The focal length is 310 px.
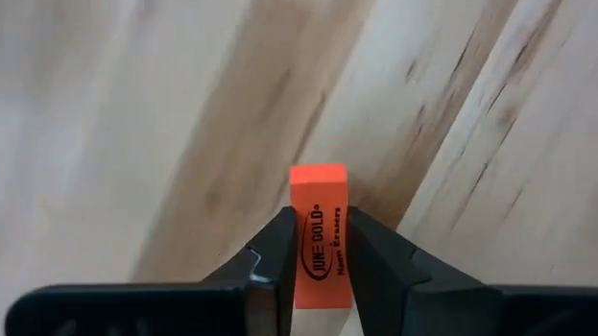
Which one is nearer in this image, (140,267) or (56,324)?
(56,324)

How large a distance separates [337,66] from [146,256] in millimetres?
110

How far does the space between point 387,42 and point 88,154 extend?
0.424ft

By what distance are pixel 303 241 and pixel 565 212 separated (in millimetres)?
92

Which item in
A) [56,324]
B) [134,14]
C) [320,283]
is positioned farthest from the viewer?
[134,14]

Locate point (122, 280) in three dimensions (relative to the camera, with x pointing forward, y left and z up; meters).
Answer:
(0.133, 0.076, -0.049)

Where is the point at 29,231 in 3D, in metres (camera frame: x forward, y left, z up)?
(0.138, 0.121, -0.029)

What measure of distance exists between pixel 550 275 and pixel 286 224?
9.7 centimetres

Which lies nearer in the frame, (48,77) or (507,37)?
(507,37)

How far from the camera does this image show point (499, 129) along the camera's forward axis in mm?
109

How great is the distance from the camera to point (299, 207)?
10.0 centimetres

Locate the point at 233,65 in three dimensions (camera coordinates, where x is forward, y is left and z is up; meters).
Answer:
(0.121, 0.025, 0.040)

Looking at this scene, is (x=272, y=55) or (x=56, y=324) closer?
(x=56, y=324)

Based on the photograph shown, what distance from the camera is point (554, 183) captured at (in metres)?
0.11

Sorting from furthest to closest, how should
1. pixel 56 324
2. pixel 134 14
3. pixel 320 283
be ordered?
1. pixel 134 14
2. pixel 320 283
3. pixel 56 324

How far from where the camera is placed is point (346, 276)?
10.2cm

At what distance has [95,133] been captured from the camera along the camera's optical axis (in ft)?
0.43

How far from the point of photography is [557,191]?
107mm

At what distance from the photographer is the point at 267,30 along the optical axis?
11.8cm

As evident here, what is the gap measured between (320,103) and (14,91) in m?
0.13

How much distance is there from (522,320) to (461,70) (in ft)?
0.31

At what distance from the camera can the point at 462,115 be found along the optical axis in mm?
110

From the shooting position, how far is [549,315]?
36mm
